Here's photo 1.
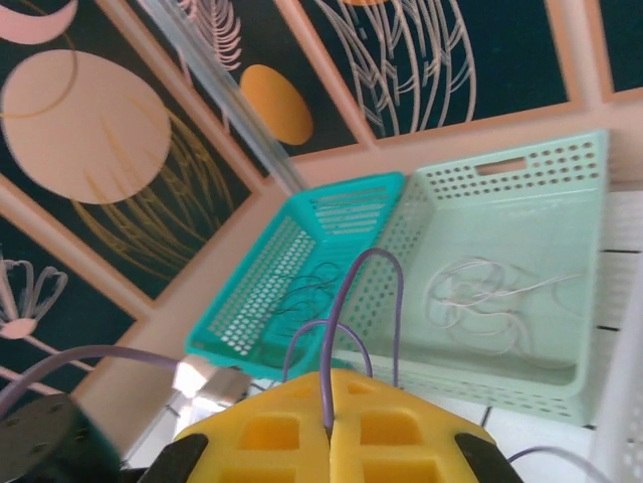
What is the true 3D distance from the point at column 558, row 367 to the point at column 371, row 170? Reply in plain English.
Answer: The point at column 558, row 367 and the point at column 371, row 170 are 19.5 inches apart.
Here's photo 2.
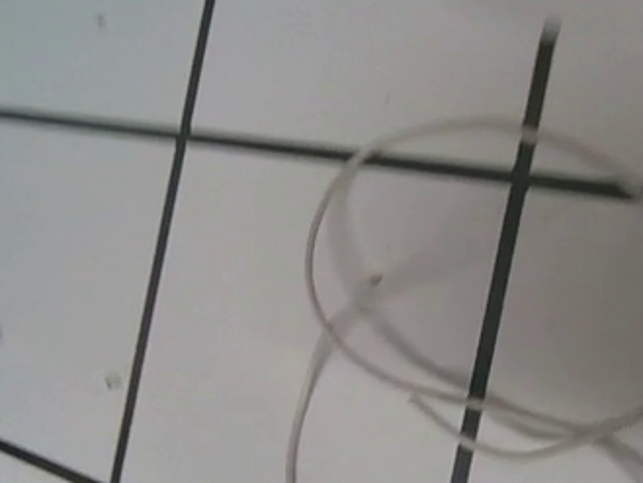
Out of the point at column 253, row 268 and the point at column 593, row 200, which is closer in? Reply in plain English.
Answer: Of the point at column 593, row 200 and the point at column 253, row 268, the one nearer the lens is the point at column 593, row 200.
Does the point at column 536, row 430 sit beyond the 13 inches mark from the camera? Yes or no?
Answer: No
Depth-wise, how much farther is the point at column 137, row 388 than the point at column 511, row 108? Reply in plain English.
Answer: With the point at column 511, row 108 set to zero depth, the point at column 137, row 388 sits at 2.0 inches.
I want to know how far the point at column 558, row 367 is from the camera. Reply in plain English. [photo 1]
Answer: The estimated depth of the point at column 558, row 367 from the camera is 14.8 inches.
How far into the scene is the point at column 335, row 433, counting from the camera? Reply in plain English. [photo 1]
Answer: From the lens, the point at column 335, row 433 is about 2.5 inches away.
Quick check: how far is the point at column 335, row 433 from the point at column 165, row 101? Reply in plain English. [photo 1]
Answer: As the crow flies, the point at column 335, row 433 to the point at column 165, row 101 is 31.8 inches.
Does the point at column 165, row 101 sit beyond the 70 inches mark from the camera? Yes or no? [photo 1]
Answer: No
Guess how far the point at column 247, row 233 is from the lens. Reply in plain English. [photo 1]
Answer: The point at column 247, row 233 is at a depth of 34.6 inches.
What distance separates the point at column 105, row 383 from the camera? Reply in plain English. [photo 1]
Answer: Along the camera's viewing axis, the point at column 105, row 383 is 27.4 inches out.
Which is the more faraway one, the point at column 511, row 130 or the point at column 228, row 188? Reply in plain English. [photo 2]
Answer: Comparing the point at column 511, row 130 with the point at column 228, row 188, the object at greater depth is the point at column 228, row 188.
